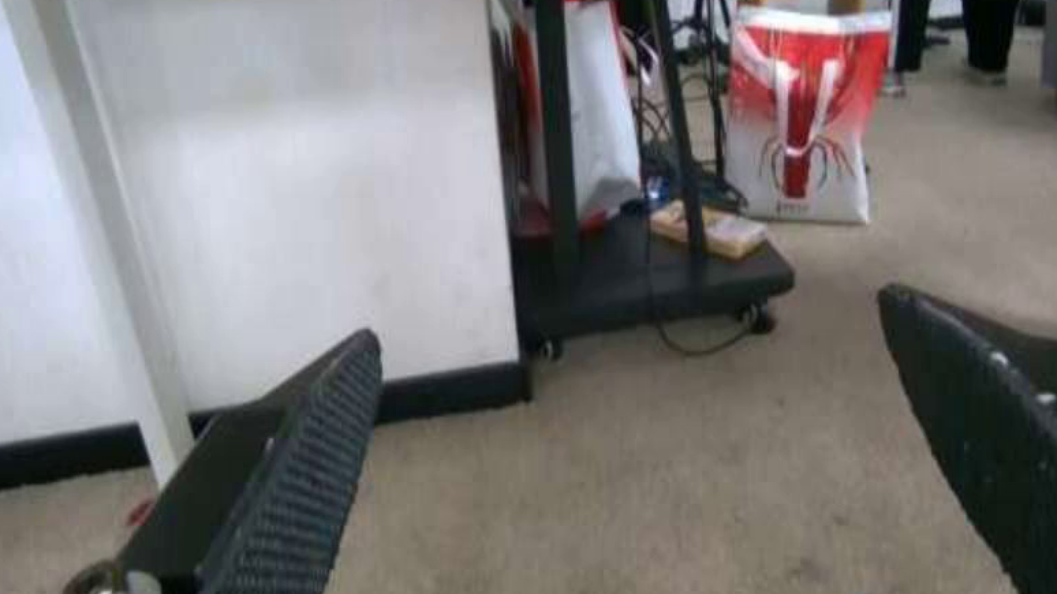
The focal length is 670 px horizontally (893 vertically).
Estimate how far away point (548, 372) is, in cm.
99.8
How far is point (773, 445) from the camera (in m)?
0.825
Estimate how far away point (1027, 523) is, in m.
0.085
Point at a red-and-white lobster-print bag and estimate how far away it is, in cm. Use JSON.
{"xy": [805, 71], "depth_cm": 128.5}
